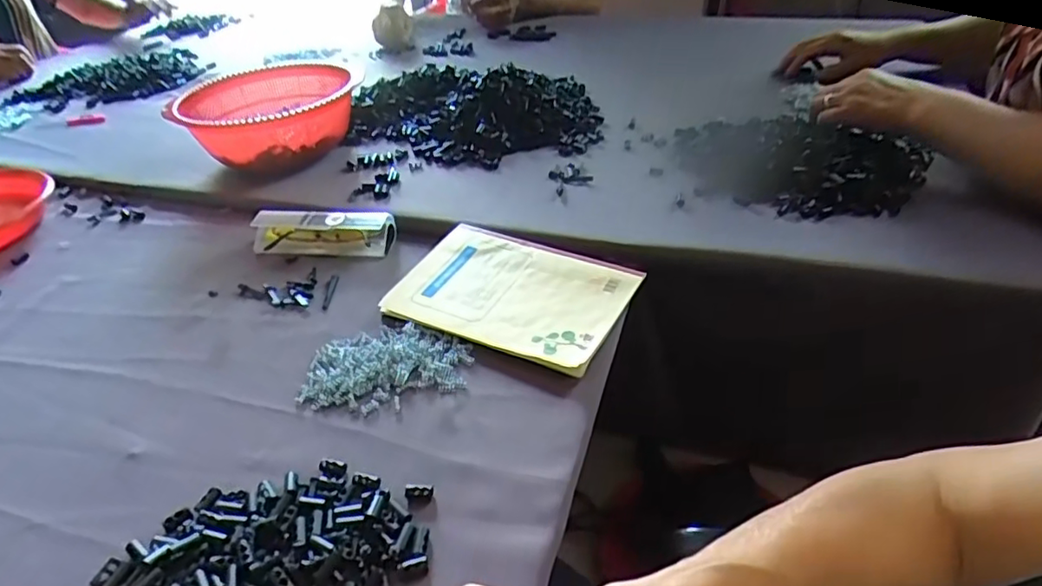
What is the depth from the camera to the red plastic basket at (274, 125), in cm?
81.2
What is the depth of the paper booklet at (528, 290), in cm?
55.8
